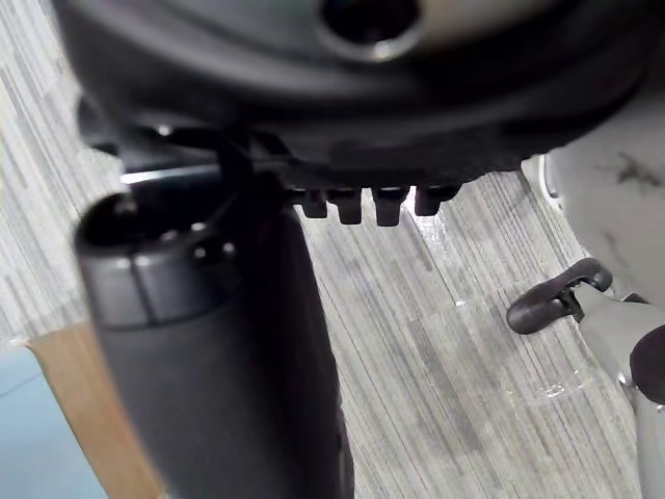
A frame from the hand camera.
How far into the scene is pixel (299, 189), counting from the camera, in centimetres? Its depth is about 9.7 cm.
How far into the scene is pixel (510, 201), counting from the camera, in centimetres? Its depth is about 58.5 cm.
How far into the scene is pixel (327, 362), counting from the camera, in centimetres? Its depth is about 7.9 cm.
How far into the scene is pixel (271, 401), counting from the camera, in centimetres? Its depth is about 5.8 cm.
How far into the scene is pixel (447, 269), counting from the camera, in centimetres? Its depth is about 63.7 cm.
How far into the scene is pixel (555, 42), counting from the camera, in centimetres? Its depth is about 4.6 cm.
